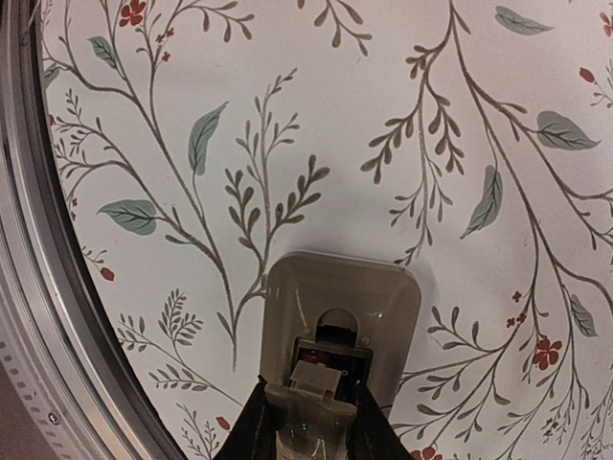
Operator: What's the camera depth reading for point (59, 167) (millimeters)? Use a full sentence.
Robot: The estimated depth of point (59, 167) from the camera is 127 millimetres.
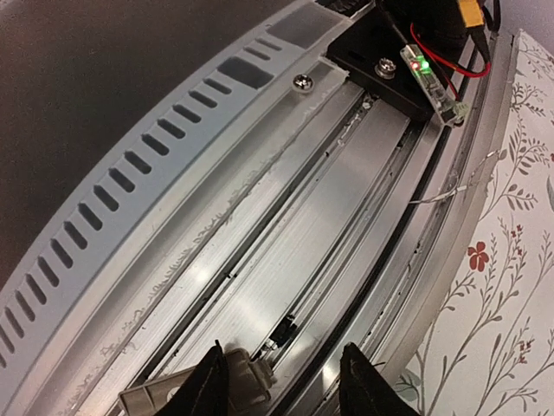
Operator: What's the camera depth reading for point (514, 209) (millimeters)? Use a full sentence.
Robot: The estimated depth of point (514, 209) from the camera is 130 millimetres.
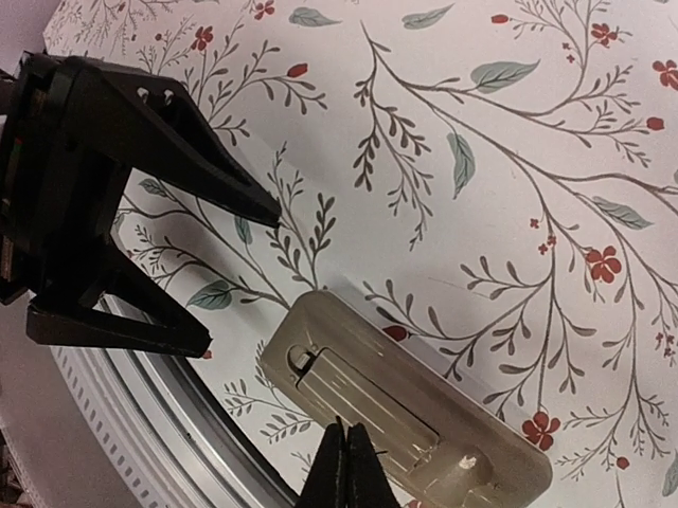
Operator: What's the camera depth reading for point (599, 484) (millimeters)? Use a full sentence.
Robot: The estimated depth of point (599, 484) from the camera is 111 millimetres.
